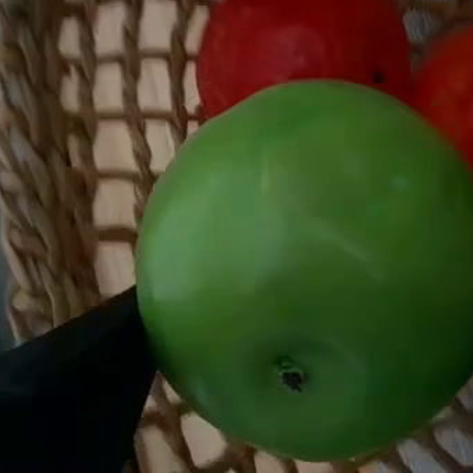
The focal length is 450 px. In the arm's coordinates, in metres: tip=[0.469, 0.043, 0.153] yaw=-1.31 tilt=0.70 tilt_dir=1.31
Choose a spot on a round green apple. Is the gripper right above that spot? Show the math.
Round green apple: at (312, 263)
Where the gripper would land: (322, 305)
Offset right in the image ≈ 0.018 m (measured parallel to the ground, though from here the point appears left of the landing spot)
Offset up in the image ≈ 0.014 m
Image right, in the arm's axes = (cos(yaw), sin(yaw)) = (cos(-1.31), sin(-1.31)) = (0.258, -0.966)
Image up, in the arm's axes = (-sin(yaw), cos(yaw)) = (0.966, 0.258)
Move = offset right * image right + offset up * image up = 0.018 * (0.258, -0.966) + 0.014 * (0.966, 0.258) = (0.018, -0.014) m
New position = tip + move = (0.469, 0.043) + (0.018, -0.014) = (0.487, 0.029) m
Distance to move = sqrt(0.018^2 + (-0.014)^2) = 0.023 m
Lined up (within 0.02 m)? 0.023 >= 0.02, so no
